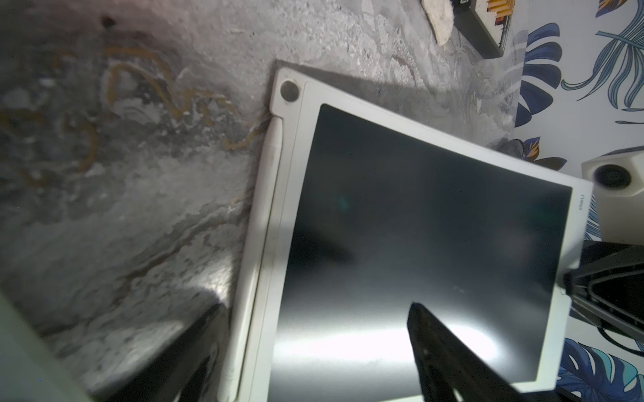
1. In a copy of this image mirrored top-to-bottom, is the tablet at (x=396, y=215) to the right or left of the white stylus at (x=271, y=149)?
(A) left (B) right
(B) right
2. Rotating the picture 90 degrees counterclockwise, which would sit farther right, the white stylus at (x=271, y=149) or the tablet at (x=396, y=215)?
(A) the tablet (B) the white stylus
(A) the tablet
3. If this photo were mirrored horizontally, on which side of the tablet at (x=396, y=215) would the gripper appear, left or right?
(A) right (B) left
(A) right
